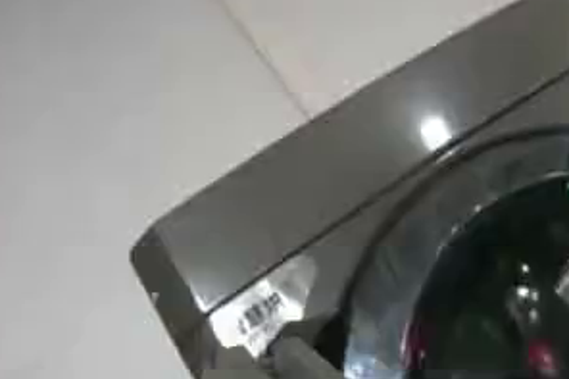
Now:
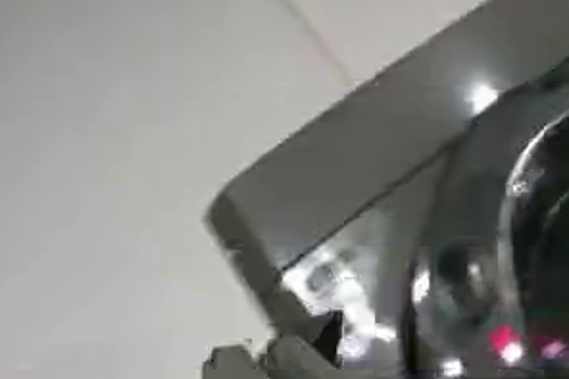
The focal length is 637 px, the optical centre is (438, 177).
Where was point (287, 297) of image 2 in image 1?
[210, 339]
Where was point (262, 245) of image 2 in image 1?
[187, 286]
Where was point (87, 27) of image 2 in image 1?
[30, 40]
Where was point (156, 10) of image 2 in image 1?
[105, 27]
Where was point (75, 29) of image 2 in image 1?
[18, 42]
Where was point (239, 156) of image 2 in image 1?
[181, 181]
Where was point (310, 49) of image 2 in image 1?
[261, 75]
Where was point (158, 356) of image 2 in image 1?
out of view
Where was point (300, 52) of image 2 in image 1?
[251, 78]
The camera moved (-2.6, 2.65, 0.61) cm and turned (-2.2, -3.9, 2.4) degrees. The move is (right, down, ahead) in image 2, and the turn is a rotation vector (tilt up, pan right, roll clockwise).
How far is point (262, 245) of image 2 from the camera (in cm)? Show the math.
Match in image 1: (187, 286)
Lens distortion: small
With the camera's turn undone = (187, 286) rotated by (2.2, 3.9, -2.4) degrees = (241, 268)
Disparity in y = 268 - 245 = 23 px
Pixels from centre = 268 - 177 = 91 px
Depth = (focal length * move down - pixels from centre * move ahead) / disparity = (637 * 2.65 - 91 * 0.61) / 23 = (1688.05 - 55.51) / 23 = 1632.54 / 23 = 71.0 cm
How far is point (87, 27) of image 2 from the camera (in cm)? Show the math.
Match in image 1: (30, 40)
Lens distortion: small
With the camera's turn undone = (30, 40) rotated by (2.2, 3.9, -2.4) degrees = (80, 36)
Disparity in y = 36 - 27 = 9 px, too small to triangulate
Depth ≈ 200.9 cm
